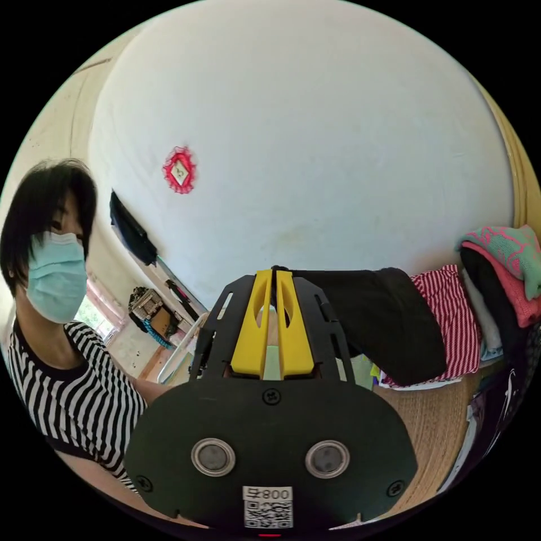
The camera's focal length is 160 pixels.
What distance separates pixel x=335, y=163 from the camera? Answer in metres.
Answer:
Around 0.350 metres.
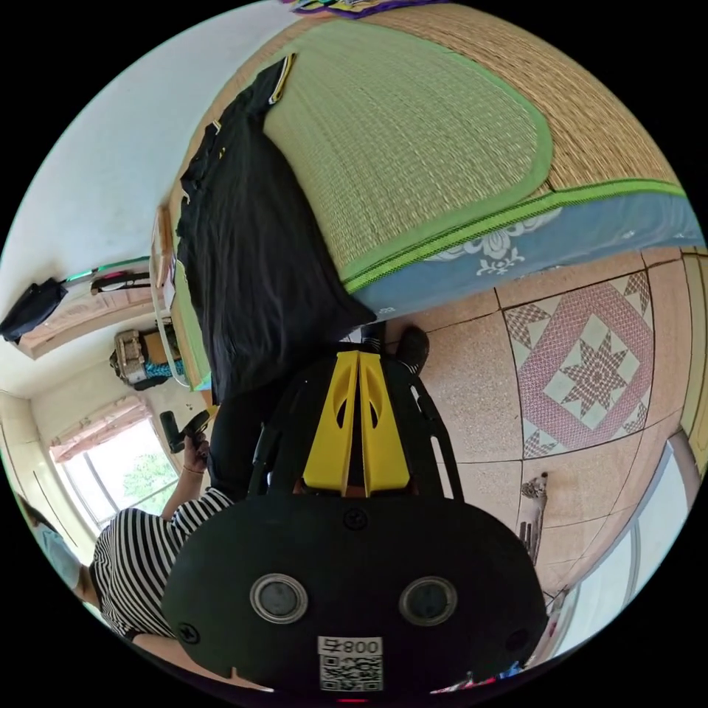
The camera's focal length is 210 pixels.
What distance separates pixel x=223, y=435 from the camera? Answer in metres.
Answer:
Around 0.352 metres.
